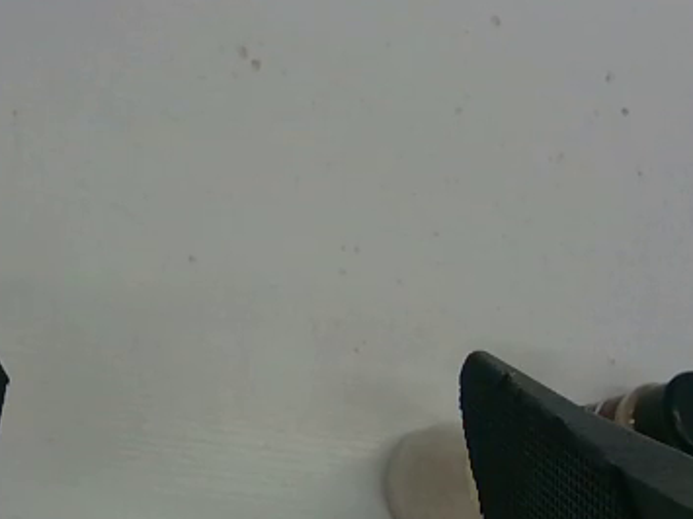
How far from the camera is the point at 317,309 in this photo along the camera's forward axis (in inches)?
16.34

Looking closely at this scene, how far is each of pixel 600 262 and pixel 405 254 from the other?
0.133m

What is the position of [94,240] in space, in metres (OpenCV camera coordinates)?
(-0.131, -0.010, 0.384)

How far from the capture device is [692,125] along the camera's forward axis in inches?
22.11

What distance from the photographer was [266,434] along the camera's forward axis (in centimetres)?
38.2

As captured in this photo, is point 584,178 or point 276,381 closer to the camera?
point 276,381

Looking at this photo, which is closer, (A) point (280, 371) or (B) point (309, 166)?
(A) point (280, 371)

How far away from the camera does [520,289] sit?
0.465m

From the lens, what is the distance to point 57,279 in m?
0.370

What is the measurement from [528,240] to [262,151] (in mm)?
172

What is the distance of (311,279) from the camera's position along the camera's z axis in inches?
16.51

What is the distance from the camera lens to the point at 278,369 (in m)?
0.396

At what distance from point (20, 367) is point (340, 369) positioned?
164 millimetres

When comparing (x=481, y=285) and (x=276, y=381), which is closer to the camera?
(x=276, y=381)

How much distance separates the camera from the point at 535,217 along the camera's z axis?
1.599 ft

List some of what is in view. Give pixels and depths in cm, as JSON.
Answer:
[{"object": "pale jar", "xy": [432, 486], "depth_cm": 36.1}]

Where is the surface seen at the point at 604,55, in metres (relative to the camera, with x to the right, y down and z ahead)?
(0.179, -0.143, 0.556)

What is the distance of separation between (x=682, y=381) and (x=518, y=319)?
117mm
